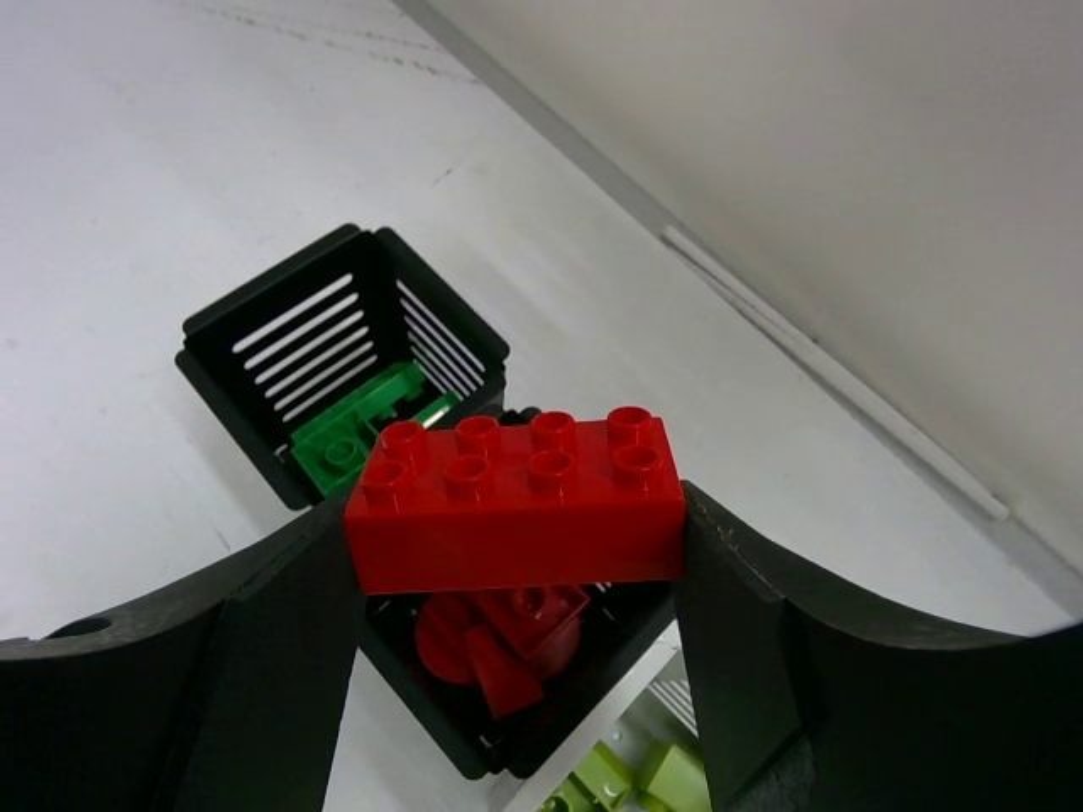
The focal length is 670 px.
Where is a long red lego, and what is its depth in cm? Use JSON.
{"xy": [483, 503], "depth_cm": 12.5}
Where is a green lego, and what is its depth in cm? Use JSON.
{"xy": [670, 779], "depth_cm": 24.5}
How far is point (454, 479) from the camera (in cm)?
12.6
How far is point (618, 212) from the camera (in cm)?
38.8
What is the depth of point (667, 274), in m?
0.37
